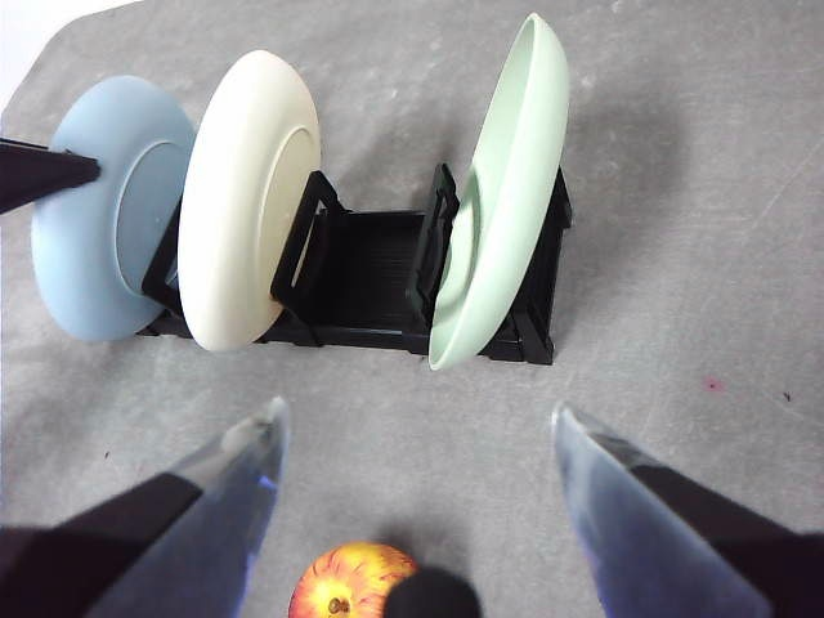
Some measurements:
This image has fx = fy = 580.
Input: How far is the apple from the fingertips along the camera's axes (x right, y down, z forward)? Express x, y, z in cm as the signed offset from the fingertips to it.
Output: -3.7, 11.4, 15.9
